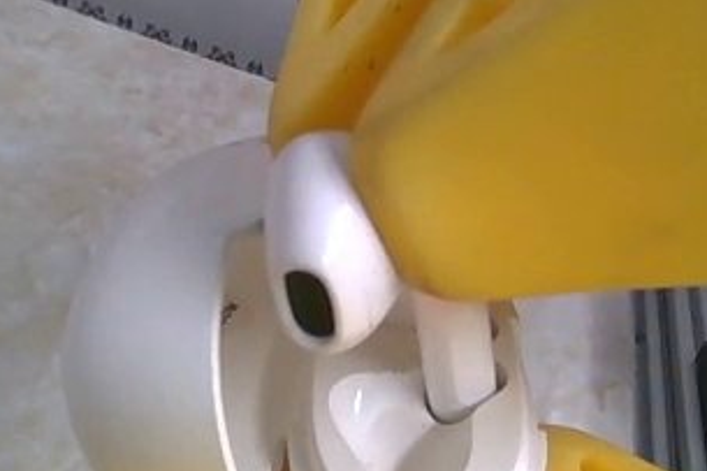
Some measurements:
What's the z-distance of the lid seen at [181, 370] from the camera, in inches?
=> 2.5 inches from the camera.
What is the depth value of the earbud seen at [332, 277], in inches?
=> I'd estimate 2.5 inches.
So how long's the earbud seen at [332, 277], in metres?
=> That's around 0.015 metres.
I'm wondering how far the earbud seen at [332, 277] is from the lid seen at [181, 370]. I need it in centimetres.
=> Straight line: 1.2 centimetres.
